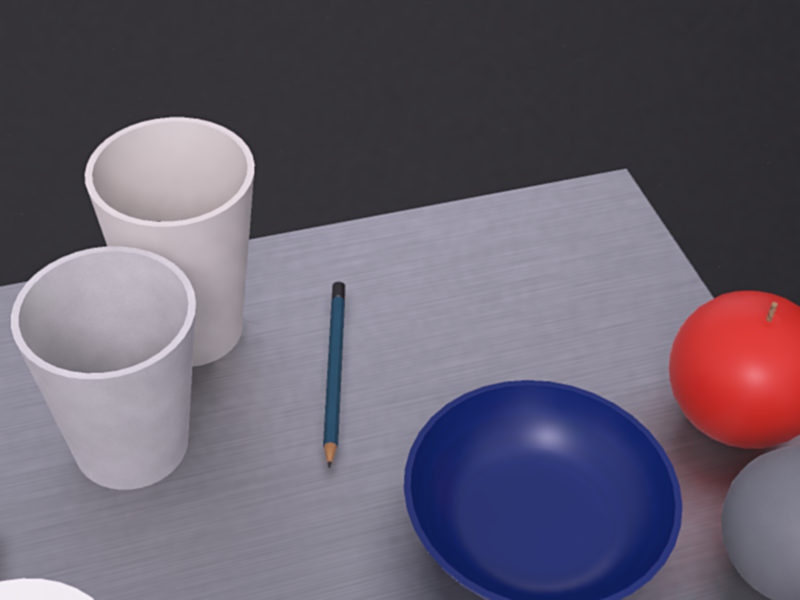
| depth separation the pencil at [334, 371] to the spot at pixel [265, 143] | 158 cm |
| the bowl at [542, 494] distance to camera | 55 cm |
| camera depth of the cup at [111, 333] | 55 cm |
